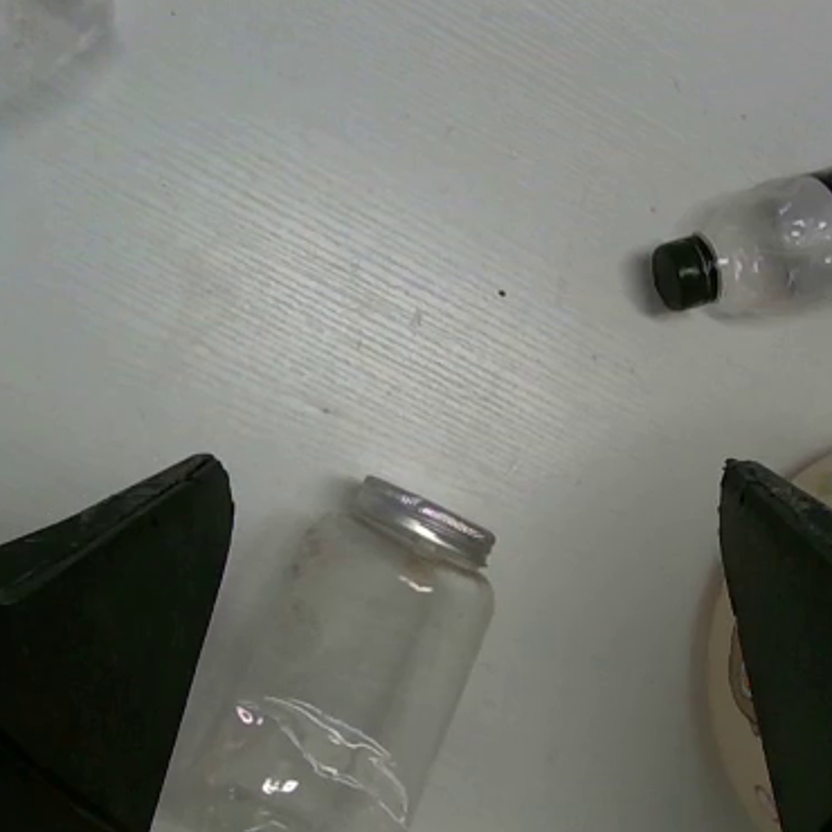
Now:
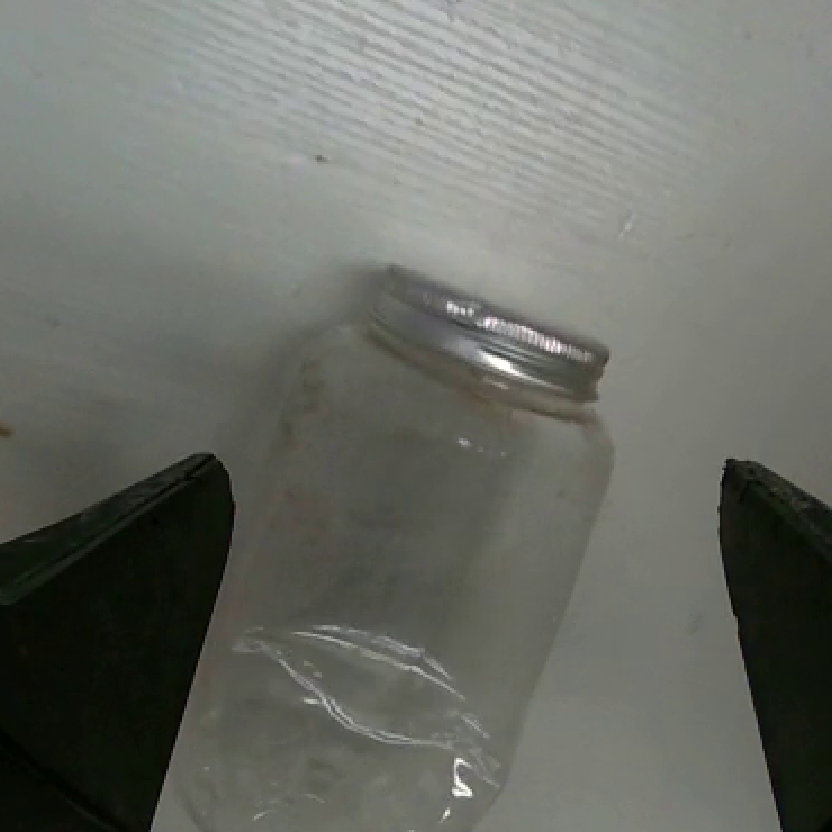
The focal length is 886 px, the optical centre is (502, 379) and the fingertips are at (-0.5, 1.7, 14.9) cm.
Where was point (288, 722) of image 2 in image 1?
[274, 761]
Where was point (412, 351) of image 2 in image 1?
[377, 525]
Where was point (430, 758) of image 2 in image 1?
[364, 800]
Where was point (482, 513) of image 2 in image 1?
[411, 629]
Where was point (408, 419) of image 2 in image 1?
[372, 563]
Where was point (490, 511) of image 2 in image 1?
[416, 628]
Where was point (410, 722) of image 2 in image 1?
[353, 772]
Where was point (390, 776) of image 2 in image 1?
[336, 810]
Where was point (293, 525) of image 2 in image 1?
[293, 627]
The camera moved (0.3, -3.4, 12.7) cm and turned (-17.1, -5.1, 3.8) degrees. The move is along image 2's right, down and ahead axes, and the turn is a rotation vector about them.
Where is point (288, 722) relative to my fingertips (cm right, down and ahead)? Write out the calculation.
Same point in image 1: (274, 761)
Lens distortion: small
Without the rotation = (274, 761) rotated by (17.1, 5.1, -3.8) degrees = (386, 482)
Disparity in y = 482 - 722 = -240 px
Pixels from centre = 482 - 379 = 103 px
Depth = (focal length * move down - pixels from centre * move ahead) / disparity = (886 * (-3.4) - 103 * 12.7) / (-240) = (-3012.4 - 1308.1) / (-240) = -4320.5 / (-240) = 18.0 cm
Right of the camera = (x - centre x) * depth / focal length = (288 - 502) * 18.0 / 886 = -4.3 cm
Down from the camera = (y - centre y) * depth / focal length = (722 - 379) * 18.0 / 886 = 7.0 cm
Offset = (right, down, depth) - fingertips = (-4.3, 7.0, 18.0) - (-0.5, 1.7, 14.9) = (-3.8, 5.3, 3.1) cm
Is that point where the fingertips would close? no
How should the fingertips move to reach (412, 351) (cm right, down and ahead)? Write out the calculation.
Same point in image 1: (377, 525)
Lens distortion: small
Without the rotation = (377, 525) rotated by (17.1, 5.1, -3.8) degrees = (459, 264)
Disparity in y = 264 - 351 = -87 px
Pixels from centre = 264 - 379 = -115 px
Depth = (focal length * move down - pixels from centre * move ahead) / disparity = (886 * (-3.4) - (-115) * 12.7) / (-87) = (-3012.4 - (-1460.5)) / (-87) = -1551.9 / (-87) = 17.8 cm
Right of the camera = (x - centre x) * depth / focal length = (412 - 502) * 17.8 / 886 = -1.8 cm
Down from the camera = (y - centre y) * depth / focal length = (351 - 379) * 17.8 / 886 = -0.6 cm
Offset = (right, down, depth) - fingertips = (-1.8, -0.6, 17.8) - (-0.5, 1.7, 14.9) = (-1.3, -2.3, 2.9) cm
Is that point where the fingertips would close? no
